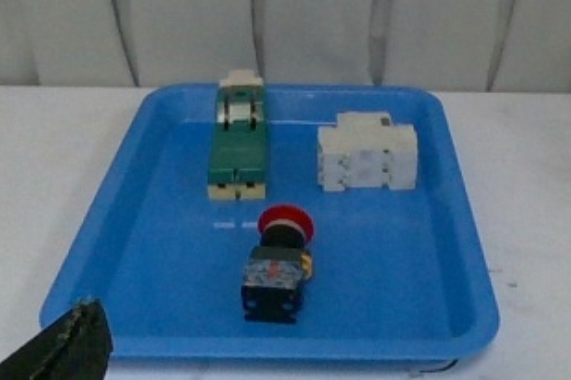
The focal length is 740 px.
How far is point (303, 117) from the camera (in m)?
0.69
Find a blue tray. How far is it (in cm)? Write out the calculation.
Location: (397, 293)
Opposite edges: (83, 220), (473, 226)
Size in pixels = √((473 - 83)² + (226 - 220)²) = 390 px
True size ≈ 26.5 cm
Distance = focal length · true size / size in pixels = 740 · 26.5 / 390 = 50.3 cm
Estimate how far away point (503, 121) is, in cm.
71.4
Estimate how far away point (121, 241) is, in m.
0.53
